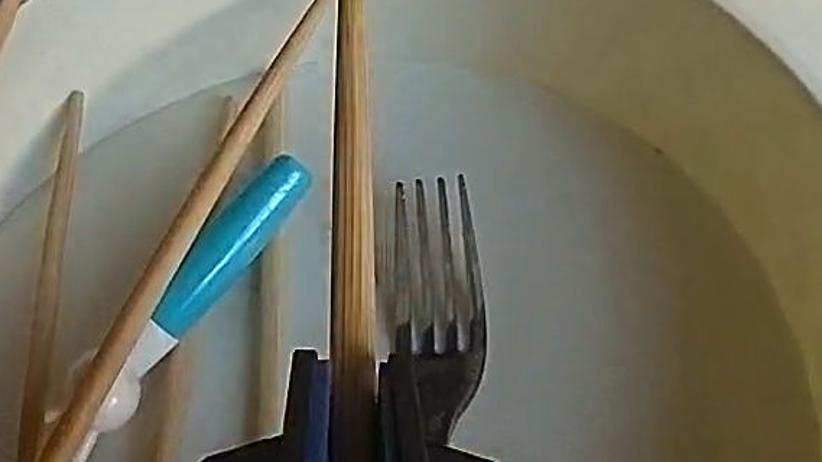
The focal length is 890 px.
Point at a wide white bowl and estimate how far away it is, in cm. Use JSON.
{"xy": [714, 399], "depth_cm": 18.4}
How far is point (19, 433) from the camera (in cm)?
21.6
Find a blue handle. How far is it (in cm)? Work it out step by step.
Location: (256, 210)
Endpoints: (160, 328), (297, 160)
Apparent size = √((297 − 160)² + (328 − 160)²) = 217 px
Actual size ≈ 5.4 cm
Depth = focal length × actual size ÷ apparent size = 890 × 5.4 ÷ 217 = 22.1 cm
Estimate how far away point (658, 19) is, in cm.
19.8
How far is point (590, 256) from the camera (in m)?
0.21
